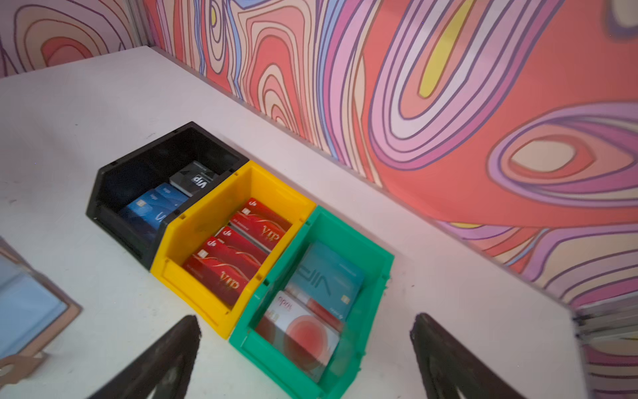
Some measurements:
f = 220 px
width across the yellow bin at <200, 222> ... 12.0 centimeters
the yellow bin at <200, 222> distance from viewpoint ... 28.7 centimeters
viewer distance to the green bin at <324, 227> ... 32.1 centimeters
